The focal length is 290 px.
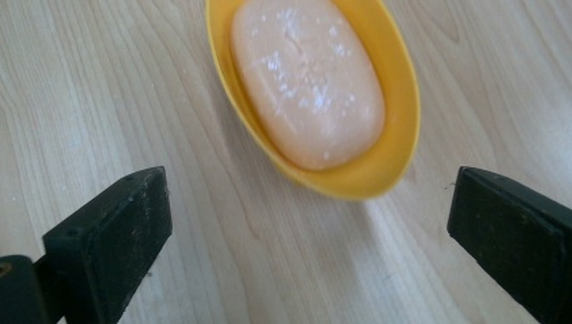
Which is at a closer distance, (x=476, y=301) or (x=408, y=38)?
(x=476, y=301)

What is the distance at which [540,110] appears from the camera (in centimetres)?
17.2

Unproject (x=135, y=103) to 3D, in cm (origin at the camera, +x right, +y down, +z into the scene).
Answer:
(-9.1, -3.5, 17.7)

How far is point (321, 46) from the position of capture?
126 mm

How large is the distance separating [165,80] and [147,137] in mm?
37

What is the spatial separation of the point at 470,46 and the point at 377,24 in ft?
0.295

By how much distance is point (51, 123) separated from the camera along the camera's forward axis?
0.579 feet

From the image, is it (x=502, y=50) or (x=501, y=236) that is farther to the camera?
(x=502, y=50)

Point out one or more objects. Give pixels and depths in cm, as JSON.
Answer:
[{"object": "yellow oval dish", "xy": [399, 101], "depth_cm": 12.8}]

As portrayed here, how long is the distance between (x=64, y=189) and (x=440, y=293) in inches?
8.65

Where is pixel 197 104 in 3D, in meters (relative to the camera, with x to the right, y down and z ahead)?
(-0.053, -0.034, 0.177)

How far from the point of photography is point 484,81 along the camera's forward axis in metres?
0.176

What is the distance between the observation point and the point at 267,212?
16.5cm

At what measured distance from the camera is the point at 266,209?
16.6 centimetres

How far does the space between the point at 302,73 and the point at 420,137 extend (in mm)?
89

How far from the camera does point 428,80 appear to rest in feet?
0.580

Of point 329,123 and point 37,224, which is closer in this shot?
point 329,123

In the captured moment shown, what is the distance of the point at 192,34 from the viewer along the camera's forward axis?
18.5 cm
